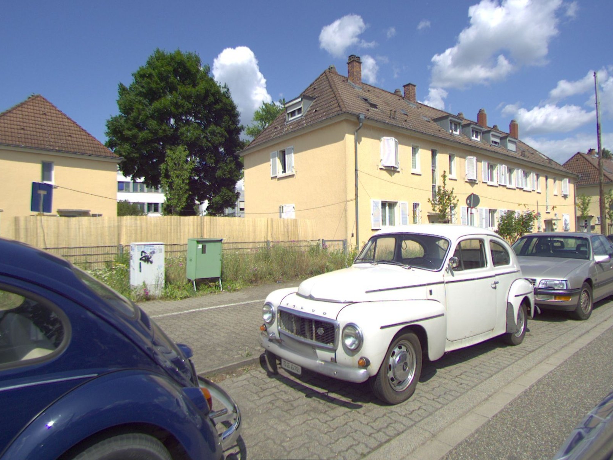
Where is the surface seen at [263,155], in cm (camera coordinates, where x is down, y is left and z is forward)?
(-408, 250, 2167)

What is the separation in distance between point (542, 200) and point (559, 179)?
13.9 ft

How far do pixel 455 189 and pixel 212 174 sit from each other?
16208 mm

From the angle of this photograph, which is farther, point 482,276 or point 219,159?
point 219,159

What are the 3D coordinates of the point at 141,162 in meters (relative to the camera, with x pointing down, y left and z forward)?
(-4.36, 11.02, 25.08)

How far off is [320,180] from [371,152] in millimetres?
2626

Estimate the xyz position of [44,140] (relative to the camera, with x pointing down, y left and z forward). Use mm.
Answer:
(-5073, 15471, 21908)

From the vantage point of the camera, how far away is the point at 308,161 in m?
18.5

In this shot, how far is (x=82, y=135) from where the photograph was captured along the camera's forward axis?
2384cm

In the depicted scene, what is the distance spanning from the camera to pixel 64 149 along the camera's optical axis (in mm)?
22270

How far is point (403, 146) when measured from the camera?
748 inches

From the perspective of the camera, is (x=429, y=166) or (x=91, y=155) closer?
(x=429, y=166)

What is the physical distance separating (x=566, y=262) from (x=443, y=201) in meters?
11.6

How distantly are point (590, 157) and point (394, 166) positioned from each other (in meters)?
38.6

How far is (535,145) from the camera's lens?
36.0 meters

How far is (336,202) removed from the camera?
17.0m

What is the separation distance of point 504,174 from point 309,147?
1492 cm

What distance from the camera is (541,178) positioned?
98.5 feet

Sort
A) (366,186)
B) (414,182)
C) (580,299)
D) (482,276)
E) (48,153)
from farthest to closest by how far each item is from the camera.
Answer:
(48,153)
(414,182)
(366,186)
(580,299)
(482,276)

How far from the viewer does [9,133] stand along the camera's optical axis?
20.9 metres

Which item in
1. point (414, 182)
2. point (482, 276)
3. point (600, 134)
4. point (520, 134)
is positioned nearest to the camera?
point (482, 276)

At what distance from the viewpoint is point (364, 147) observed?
1725cm

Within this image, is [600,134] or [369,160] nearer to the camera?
[369,160]
